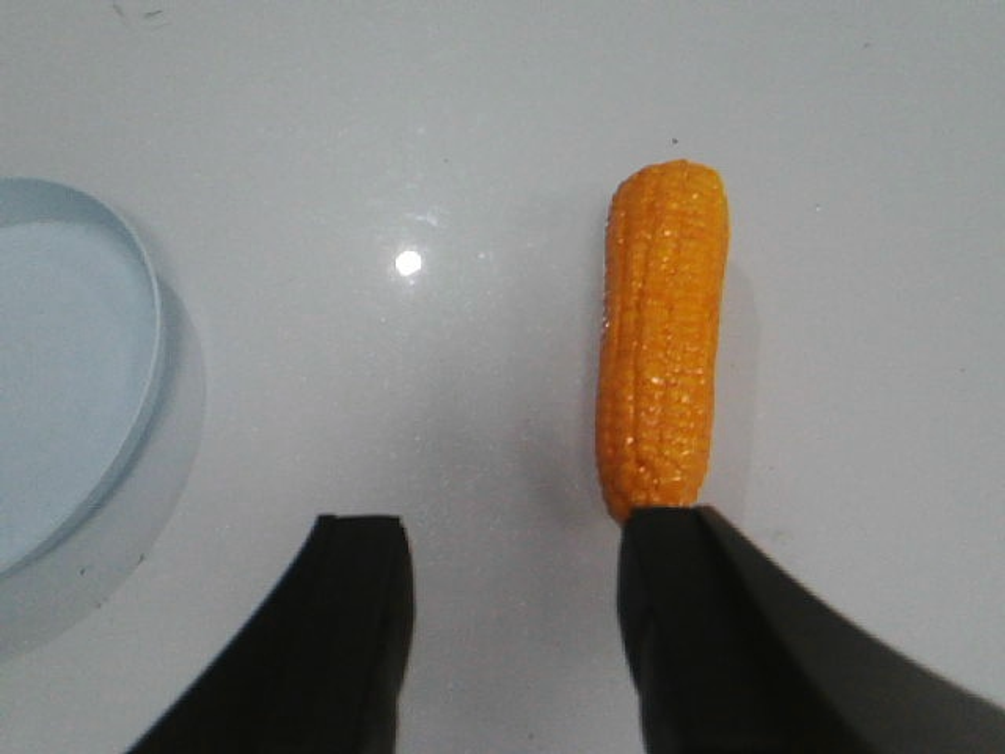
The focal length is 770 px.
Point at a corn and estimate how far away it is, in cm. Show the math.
Pixel: (668, 223)
Edges: (604, 338), (716, 344)
Apparent size = √((716 - 604)² + (344 - 338)²) = 112 px
Physical size ≈ 3.7 cm
Distance from the camera = focal length · physical size / apparent size = 770 · 3.7 / 112 = 25.4 cm
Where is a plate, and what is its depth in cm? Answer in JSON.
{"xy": [82, 341], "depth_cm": 33.1}
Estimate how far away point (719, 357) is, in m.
0.293
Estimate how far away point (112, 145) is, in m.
0.373
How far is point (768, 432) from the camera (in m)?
0.280
